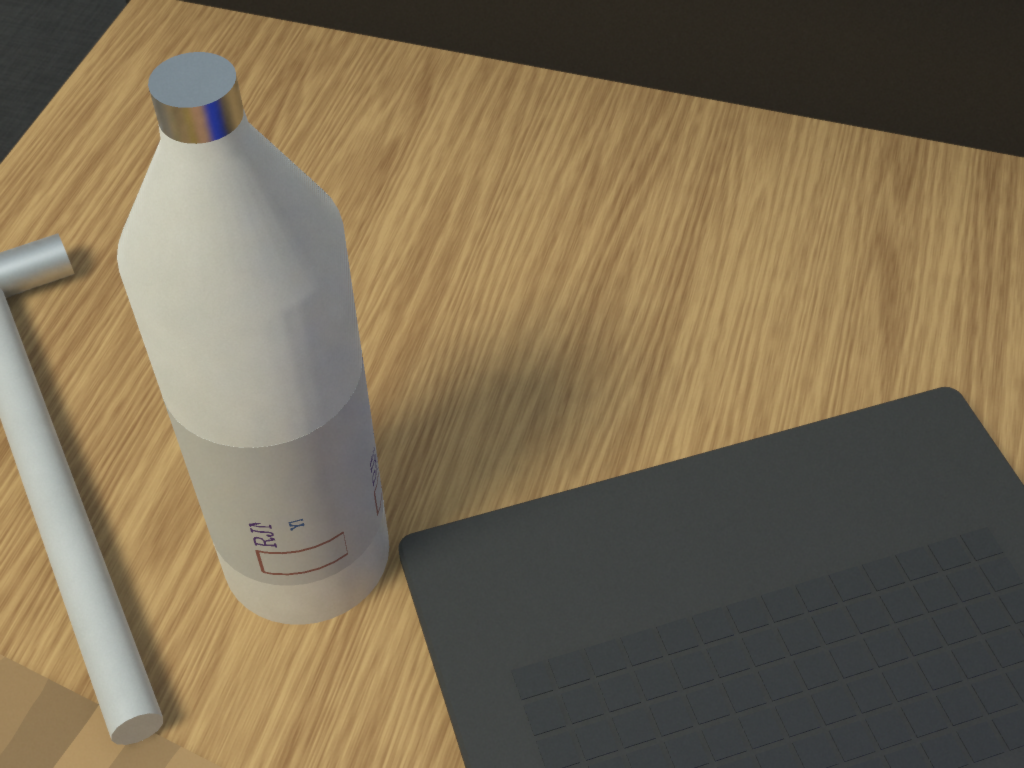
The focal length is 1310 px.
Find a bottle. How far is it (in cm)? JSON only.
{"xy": [256, 350], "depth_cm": 49.7}
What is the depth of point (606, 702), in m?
0.625
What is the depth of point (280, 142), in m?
0.894
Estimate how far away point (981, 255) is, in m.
0.826
